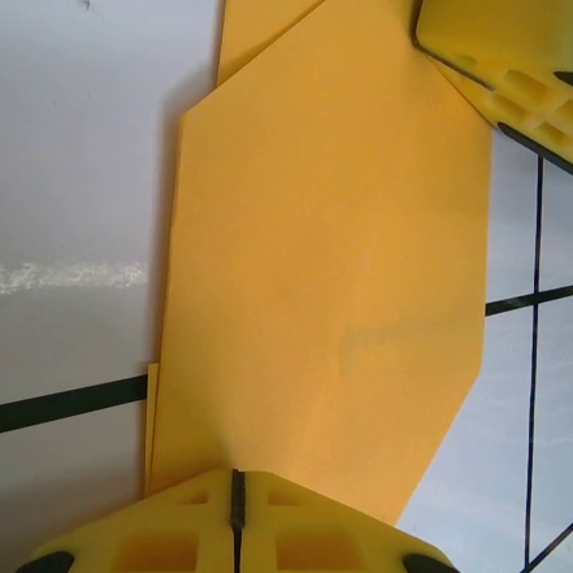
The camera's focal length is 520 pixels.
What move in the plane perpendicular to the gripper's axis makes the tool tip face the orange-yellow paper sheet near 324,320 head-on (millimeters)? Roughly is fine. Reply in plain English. Translate 18 mm to the right and 22 mm up.
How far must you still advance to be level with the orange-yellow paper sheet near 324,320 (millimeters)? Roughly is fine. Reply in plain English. Estimated 27 mm.
